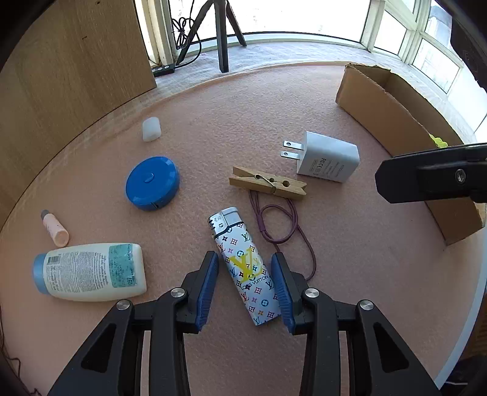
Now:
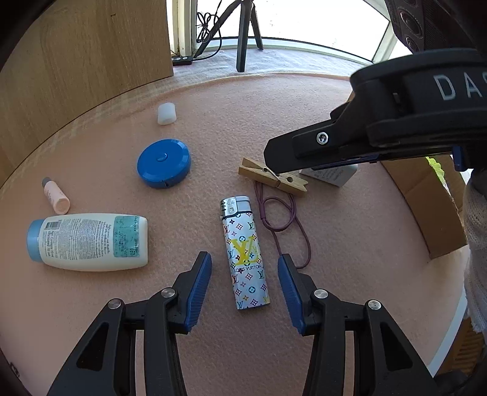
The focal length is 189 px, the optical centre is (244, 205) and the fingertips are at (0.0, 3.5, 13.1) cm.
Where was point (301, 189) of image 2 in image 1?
[299, 192]
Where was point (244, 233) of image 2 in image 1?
[240, 247]
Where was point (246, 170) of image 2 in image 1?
[236, 180]
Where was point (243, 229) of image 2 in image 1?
[239, 243]
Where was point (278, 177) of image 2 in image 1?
[272, 183]
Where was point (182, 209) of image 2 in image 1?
[175, 230]
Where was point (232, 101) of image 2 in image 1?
[218, 105]
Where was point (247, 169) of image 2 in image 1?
[238, 179]
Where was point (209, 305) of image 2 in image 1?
[214, 326]
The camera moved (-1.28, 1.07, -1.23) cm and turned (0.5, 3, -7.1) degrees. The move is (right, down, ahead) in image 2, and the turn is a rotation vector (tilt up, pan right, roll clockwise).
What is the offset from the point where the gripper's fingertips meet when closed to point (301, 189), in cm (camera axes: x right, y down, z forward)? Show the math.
Match in image 1: (299, 192)
Lens distortion: small
Corrected for the turn = (299, 192) rotated by (-0.5, -3, 7.1) degrees = (289, 200)
Disparity in x = 289 - 301 = -12 px
Pixels from centre = 289 - 244 = 45 px
Depth = (focal length * move right - pixels from centre * move ahead) / disparity = (189 * (-1.28) - 45 * (-1.23)) / (-12) = (-241.92 - (-55.35)) / (-12) = -186.57 / (-12) = 15.5 cm
Right of the camera: about 4.9 cm
Down from the camera: about -1.5 cm
From the fingertips = (right, down, depth) - fingertips = (4.9, -1.5, 15.5) - (0.0, 3.5, 13.1) = (4.9, -5.0, 2.4) cm
Between the fingers? no
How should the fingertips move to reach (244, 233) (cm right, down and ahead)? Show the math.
Match in image 1: (240, 247)
Lens distortion: small
Corrected for the turn = (240, 247) rotated by (-0.5, -3, 7.1) degrees = (225, 247)
Disparity in x = 225 - 244 = -19 px
Pixels from centre = 225 - 244 = -19 px
Depth = (focal length * move right - pixels from centre * move ahead) / disparity = (189 * (-1.28) - (-19) * (-1.23)) / (-19) = (-241.92 - 23.37) / (-19) = -265.29 / (-19) = 14.0 cm
Right of the camera = (x - centre x) * depth / focal length = (244 - 244) * 14.0 / 189 = 0.0 cm
Down from the camera = (y - centre y) * depth / focal length = (233 - 205) * 14.0 / 189 = 2.1 cm
From the fingertips = (right, down, depth) - fingertips = (0.0, 2.1, 14.0) - (0.0, 3.5, 13.1) = (0.0, -1.4, 0.9) cm
Between the fingers? maybe
